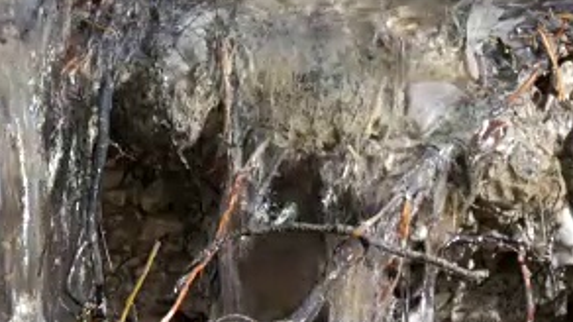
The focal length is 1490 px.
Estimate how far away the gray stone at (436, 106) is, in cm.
272.1
